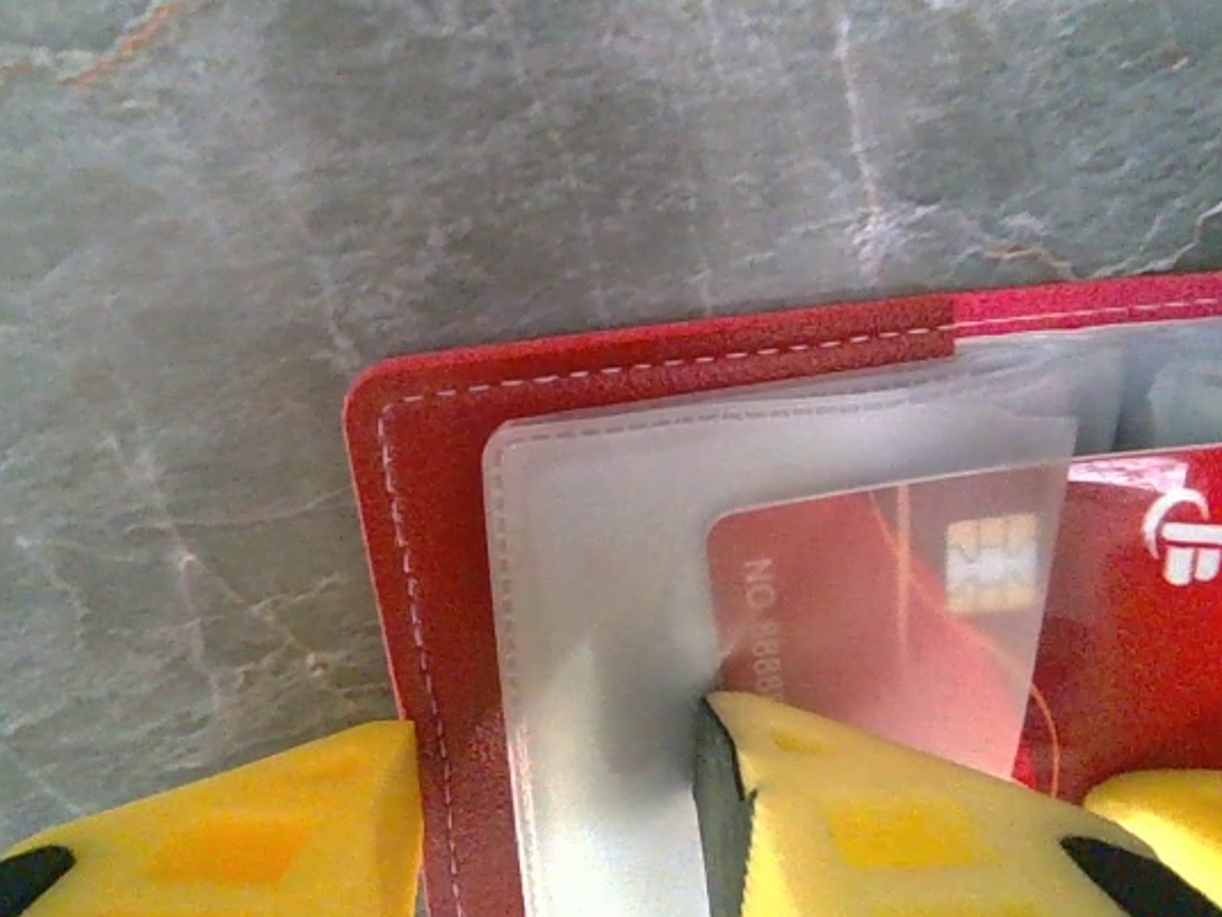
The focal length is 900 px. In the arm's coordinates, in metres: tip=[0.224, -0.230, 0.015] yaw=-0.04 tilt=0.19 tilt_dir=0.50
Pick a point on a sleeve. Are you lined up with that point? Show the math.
Sleeve: at (607, 614)
Spot straight below the gripper: (561, 742)
Gap right in the image ≈ 0.005 m
Gap up in the image ≈ 0.015 m
Image right, in the arm's axes = (cos(yaw), sin(yaw)) = (cos(-0.04), sin(-0.04)) = (0.999, -0.040)
Image up, in the arm's axes = (-sin(yaw), cos(yaw)) = (0.040, 0.999)
Move = gap right × image right + gap up × image up = 0.005 × (0.999, -0.040) + 0.015 × (0.040, 0.999) = (0.006, 0.015) m
New position = tip + move = (0.224, -0.230) + (0.006, 0.015) = (0.230, -0.215) m
Length of the move = √(0.006² + 0.015²) = 0.016 m
Lined up (within 0.02 m)? 0.016 < 0.02, so yes
